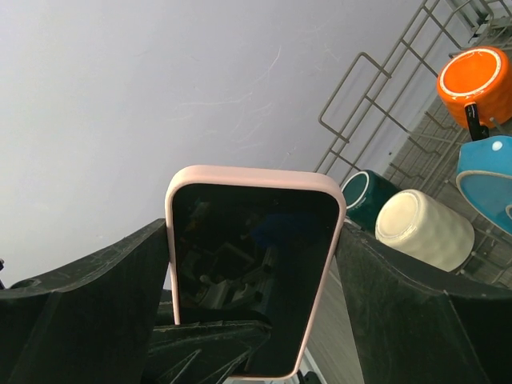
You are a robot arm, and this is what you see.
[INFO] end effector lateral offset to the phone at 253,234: 0.1 centimetres right
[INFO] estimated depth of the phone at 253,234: 14.6 centimetres
